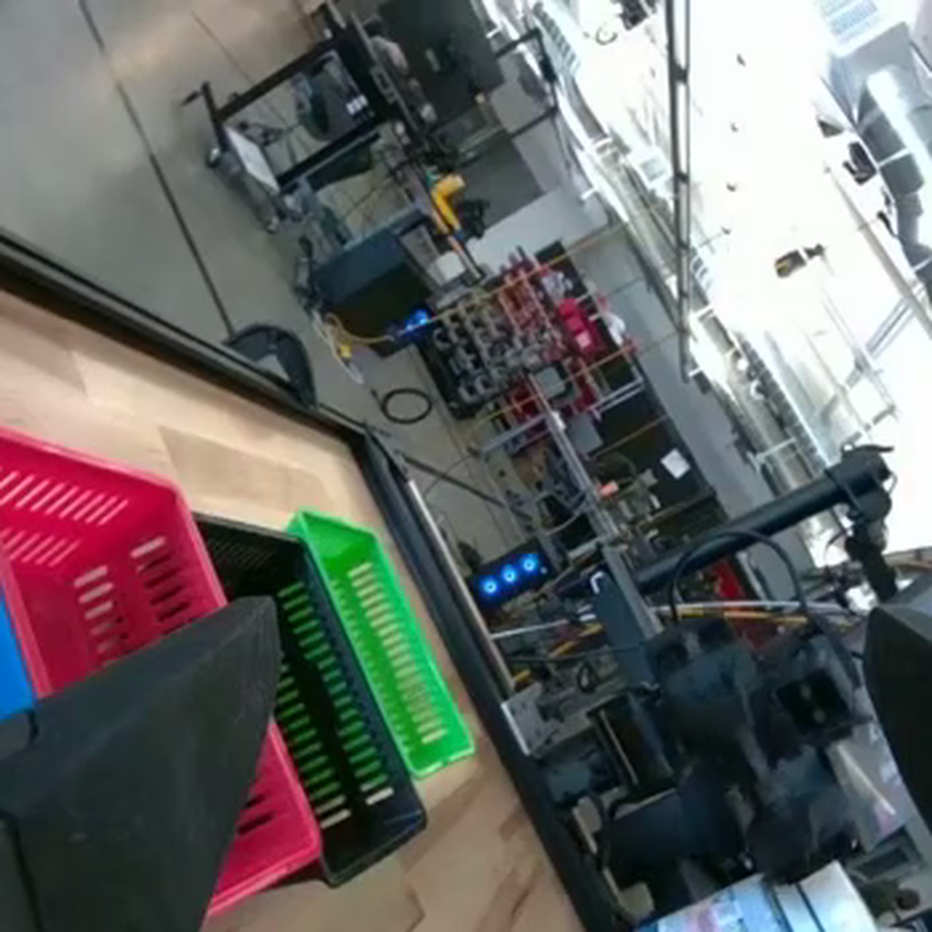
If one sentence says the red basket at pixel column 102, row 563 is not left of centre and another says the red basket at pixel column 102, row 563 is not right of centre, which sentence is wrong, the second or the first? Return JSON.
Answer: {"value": "the first"}
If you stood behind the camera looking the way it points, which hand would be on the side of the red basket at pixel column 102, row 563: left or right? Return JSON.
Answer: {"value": "left"}
